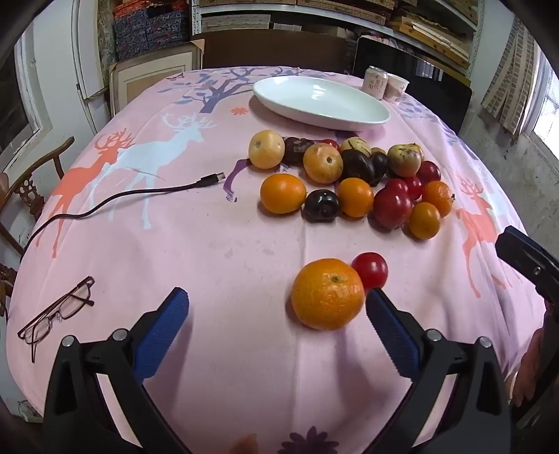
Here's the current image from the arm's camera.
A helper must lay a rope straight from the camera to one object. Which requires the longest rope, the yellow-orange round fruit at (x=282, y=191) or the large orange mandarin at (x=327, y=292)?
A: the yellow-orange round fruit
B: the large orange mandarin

A

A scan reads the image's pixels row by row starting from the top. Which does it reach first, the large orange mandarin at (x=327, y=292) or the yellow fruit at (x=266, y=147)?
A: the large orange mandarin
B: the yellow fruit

B

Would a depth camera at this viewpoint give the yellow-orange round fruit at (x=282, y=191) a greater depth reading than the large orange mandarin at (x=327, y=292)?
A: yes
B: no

A

